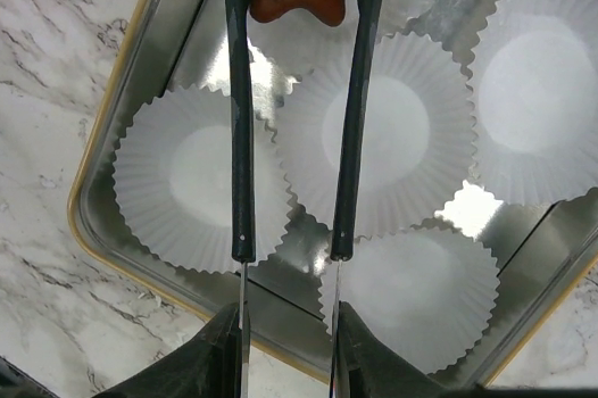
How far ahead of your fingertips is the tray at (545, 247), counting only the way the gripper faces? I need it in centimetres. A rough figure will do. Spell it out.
four centimetres
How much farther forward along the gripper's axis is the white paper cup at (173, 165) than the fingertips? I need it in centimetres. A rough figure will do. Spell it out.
nine centimetres
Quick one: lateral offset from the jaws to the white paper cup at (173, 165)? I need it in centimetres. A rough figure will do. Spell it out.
left: six centimetres
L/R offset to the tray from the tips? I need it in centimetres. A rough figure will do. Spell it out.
right: eleven centimetres
